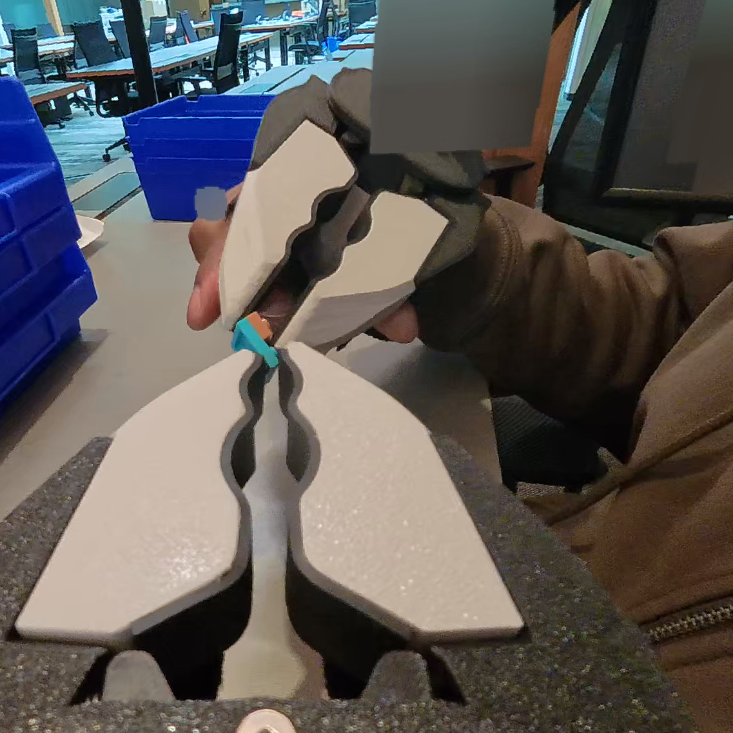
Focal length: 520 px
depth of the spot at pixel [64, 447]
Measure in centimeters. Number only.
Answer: 28.2
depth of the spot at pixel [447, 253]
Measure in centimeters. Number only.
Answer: 19.3
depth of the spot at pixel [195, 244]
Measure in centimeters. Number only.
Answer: 20.6
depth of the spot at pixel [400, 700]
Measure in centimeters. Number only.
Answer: 5.6
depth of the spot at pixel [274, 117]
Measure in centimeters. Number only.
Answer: 18.6
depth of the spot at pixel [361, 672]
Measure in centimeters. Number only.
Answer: 7.2
